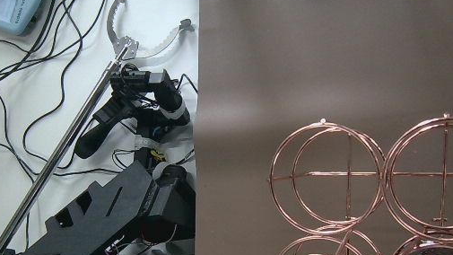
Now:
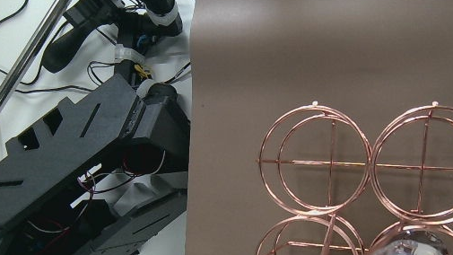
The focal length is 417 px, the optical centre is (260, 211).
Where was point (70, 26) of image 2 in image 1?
[97, 122]
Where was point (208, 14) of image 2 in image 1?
[208, 112]
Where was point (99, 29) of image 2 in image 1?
[121, 121]
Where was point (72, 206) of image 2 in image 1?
out of view
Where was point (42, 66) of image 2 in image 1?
[75, 154]
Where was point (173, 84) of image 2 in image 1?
[183, 165]
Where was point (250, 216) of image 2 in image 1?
out of view
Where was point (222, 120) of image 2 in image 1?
[221, 197]
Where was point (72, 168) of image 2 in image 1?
[99, 243]
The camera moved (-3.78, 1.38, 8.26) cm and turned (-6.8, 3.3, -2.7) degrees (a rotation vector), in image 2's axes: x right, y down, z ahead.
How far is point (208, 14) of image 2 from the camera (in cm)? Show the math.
Same point in image 1: (208, 112)
Lens distortion: small
Without the rotation = (208, 112) rotated by (6.8, -3.3, 2.7) degrees = (187, 54)
Parallax in y = 54 - 14 = 40 px
Pixels from centre = 54 - 211 = -157 px
Depth = (focal length * move down - pixels from centre * move ahead) / parallax = (417 * 1.38 - (-157) * 8.26) / 40 = (575.46 - (-1296.82)) / 40 = 1872.28 / 40 = 46.8 cm
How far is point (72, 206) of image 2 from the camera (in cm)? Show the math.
Same point in image 1: out of view, so can't triangulate
Depth: about 56.9 cm
